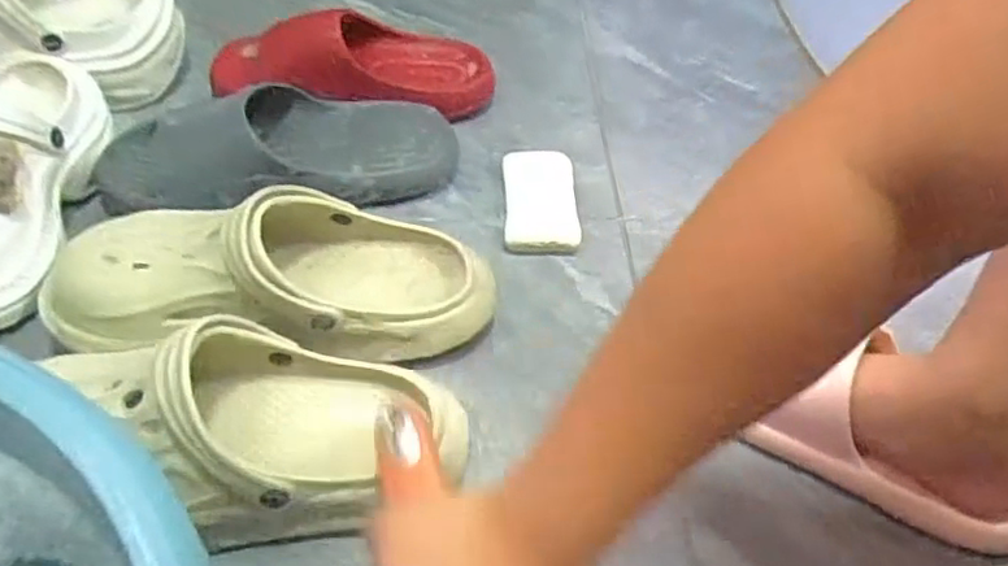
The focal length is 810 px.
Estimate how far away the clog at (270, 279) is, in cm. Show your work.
Edges: (51, 267), (496, 282)
Actual size ≈ 30.1 cm
Size in pixels = √((496 − 51)² + (282 − 267)²) = 445 px
Depth = focal length × actual size ÷ size in pixels = 810 × 30.1 ÷ 445 = 54.8 cm
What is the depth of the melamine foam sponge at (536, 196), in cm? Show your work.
Edges: (541, 150), (541, 254)
Actual size ≈ 8.6 cm
Size in pixels = 254 − 150 = 104 px
Depth = focal length × actual size ÷ size in pixels = 810 × 8.6 ÷ 104 = 67.0 cm
